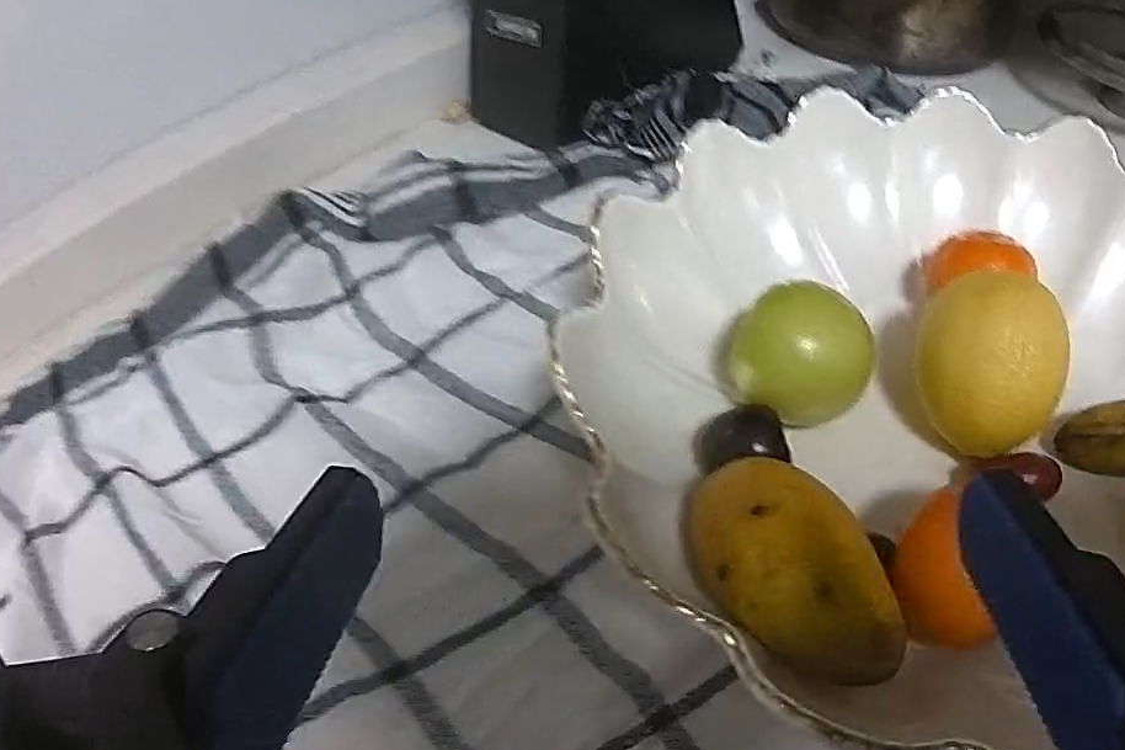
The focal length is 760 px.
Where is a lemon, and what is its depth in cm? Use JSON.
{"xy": [993, 371], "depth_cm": 21.9}
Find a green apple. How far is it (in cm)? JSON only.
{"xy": [801, 351], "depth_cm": 23.3}
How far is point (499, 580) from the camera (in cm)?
22.0
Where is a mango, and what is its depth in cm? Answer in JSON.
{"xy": [794, 574], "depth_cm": 16.0}
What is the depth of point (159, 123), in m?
0.331
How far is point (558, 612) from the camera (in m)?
0.212
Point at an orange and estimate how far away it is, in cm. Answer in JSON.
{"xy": [937, 574], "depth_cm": 17.2}
